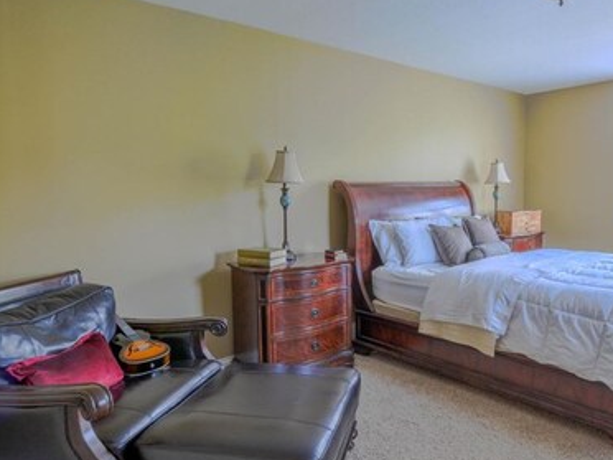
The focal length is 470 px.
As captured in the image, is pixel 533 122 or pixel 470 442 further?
pixel 533 122

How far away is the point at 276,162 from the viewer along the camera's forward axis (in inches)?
131

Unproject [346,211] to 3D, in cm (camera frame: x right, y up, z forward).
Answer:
(36, 15, 388)

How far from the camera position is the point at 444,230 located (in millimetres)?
3800

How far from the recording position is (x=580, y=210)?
16.4ft

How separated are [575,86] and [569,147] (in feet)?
2.23

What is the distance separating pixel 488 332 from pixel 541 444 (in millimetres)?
672

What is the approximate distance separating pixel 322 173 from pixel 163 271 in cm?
143

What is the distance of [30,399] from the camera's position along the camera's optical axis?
5.77ft

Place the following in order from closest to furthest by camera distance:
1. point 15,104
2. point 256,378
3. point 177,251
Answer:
1. point 256,378
2. point 15,104
3. point 177,251

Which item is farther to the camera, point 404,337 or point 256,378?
point 404,337

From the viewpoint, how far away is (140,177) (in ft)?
9.99

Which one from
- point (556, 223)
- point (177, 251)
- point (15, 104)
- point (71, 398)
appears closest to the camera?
point (71, 398)

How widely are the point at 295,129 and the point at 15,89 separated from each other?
174 cm

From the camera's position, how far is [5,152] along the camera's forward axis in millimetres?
2655

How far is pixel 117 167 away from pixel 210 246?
0.77 m

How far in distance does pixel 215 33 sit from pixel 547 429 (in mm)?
3203

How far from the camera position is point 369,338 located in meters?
3.77

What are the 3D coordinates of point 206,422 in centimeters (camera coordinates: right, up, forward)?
(-36, -72, 182)

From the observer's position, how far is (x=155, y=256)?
3.12 meters

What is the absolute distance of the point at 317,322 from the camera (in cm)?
326

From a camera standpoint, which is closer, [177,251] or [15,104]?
[15,104]

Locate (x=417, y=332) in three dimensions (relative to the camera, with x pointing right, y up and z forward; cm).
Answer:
(82, -74, 332)
